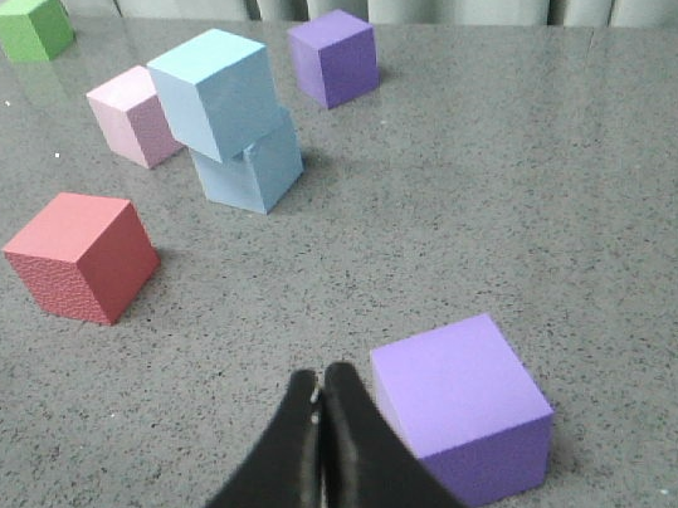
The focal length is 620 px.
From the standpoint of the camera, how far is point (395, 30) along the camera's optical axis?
68.9cm

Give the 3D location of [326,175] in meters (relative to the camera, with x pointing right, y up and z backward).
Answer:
(-0.010, 0.065, -0.509)

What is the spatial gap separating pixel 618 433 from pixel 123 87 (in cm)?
46.3

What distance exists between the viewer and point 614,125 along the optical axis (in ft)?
1.66

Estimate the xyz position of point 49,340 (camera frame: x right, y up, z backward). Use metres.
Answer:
(-0.194, -0.058, -0.413)

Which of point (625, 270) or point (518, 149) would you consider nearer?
point (625, 270)

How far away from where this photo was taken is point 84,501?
1.069 ft

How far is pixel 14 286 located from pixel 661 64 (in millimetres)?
571

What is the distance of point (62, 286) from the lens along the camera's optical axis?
39.9cm

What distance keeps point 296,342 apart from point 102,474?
0.13 m

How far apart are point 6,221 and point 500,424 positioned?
0.45m

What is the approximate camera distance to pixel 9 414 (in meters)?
0.37

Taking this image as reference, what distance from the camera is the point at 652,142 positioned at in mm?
483

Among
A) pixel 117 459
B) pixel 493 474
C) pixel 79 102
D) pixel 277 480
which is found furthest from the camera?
pixel 79 102

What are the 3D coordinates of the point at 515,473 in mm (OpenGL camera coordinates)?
(79, -99, -286)

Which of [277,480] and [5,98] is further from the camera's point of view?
[5,98]

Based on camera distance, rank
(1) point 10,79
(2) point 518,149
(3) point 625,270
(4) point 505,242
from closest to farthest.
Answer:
(3) point 625,270 → (4) point 505,242 → (2) point 518,149 → (1) point 10,79

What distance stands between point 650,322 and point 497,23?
42.1cm

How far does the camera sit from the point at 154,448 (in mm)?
343

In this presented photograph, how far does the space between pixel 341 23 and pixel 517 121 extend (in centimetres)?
18.7

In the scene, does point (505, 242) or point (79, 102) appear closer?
point (505, 242)

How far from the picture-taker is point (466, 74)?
1.957ft

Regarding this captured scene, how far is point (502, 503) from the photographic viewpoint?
29.7 centimetres
